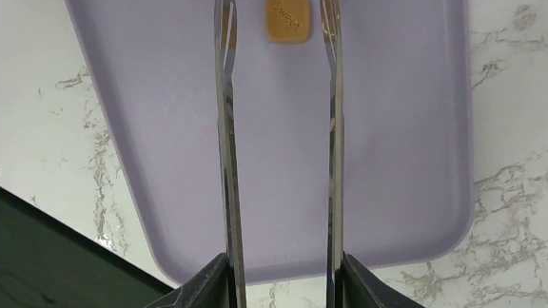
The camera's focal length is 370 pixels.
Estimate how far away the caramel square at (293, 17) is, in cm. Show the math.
Physical size ≈ 2.5 cm
Endpoints: (265, 17), (310, 17)
Size in pixels = 310 - 265 = 45 px
Depth = focal length * physical size / size in pixels = 370 * 2.5 / 45 = 20.6 cm
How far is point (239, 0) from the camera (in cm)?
21.5
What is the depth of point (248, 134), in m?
0.24
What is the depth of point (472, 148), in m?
0.23
